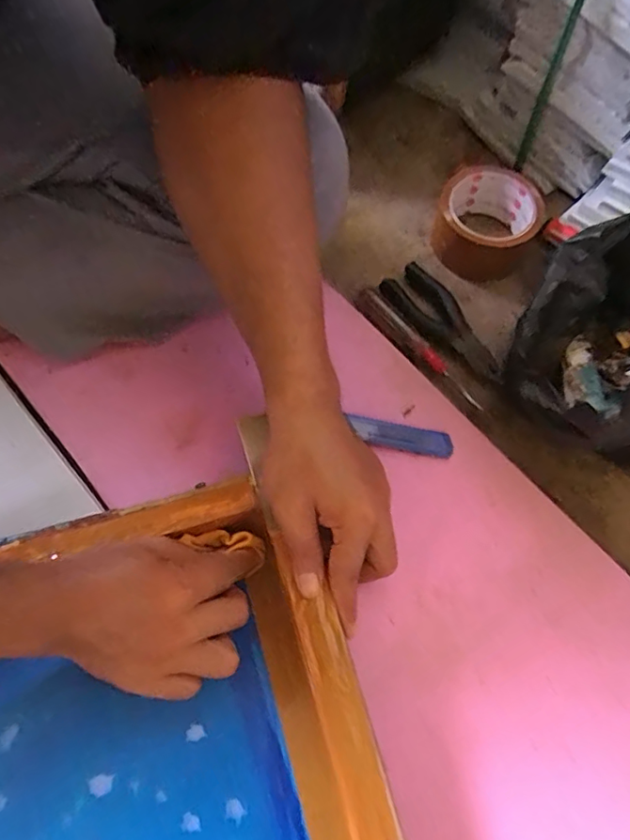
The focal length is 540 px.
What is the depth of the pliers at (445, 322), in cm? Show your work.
Edges: (386, 279), (495, 382)
True size parallel to the image plane ≈ 14.3 cm
Size in pixels = sqrt((495 - 386)^2 + (382 - 279)^2) = 150 px
Depth = focal length * true size / size in pixels = 540 * 14.3 / 150 = 51.5 cm
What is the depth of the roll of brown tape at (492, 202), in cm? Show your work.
Edges: (485, 164), (485, 282)
True size parallel to the image plane ≈ 11.4 cm
Size in pixels = 282 - 164 = 118 px
Depth = focal length * true size / size in pixels = 540 * 11.4 / 118 = 52.2 cm
